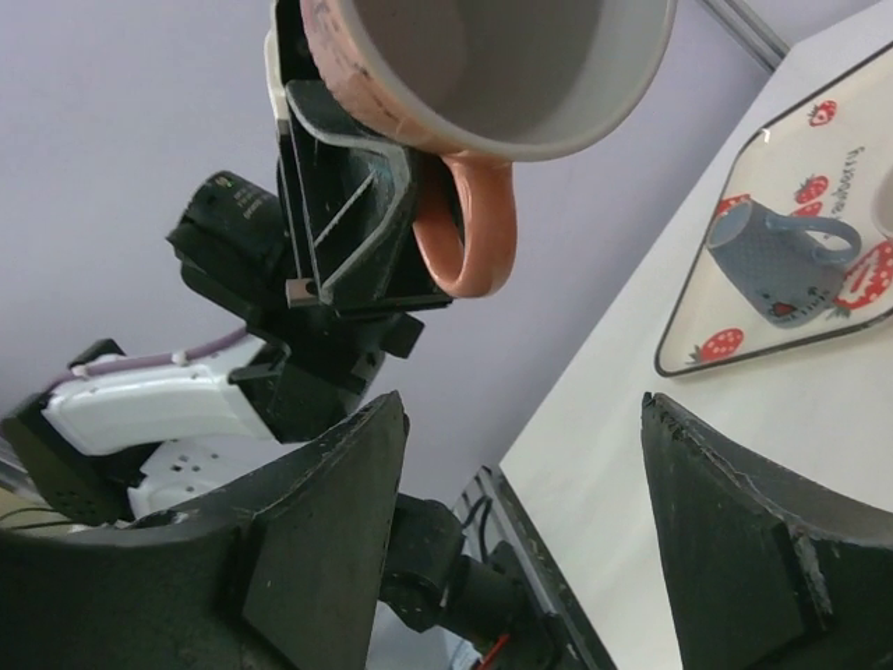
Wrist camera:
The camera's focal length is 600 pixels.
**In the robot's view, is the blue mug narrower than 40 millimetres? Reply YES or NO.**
NO.

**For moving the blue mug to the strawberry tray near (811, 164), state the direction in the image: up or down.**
Up.

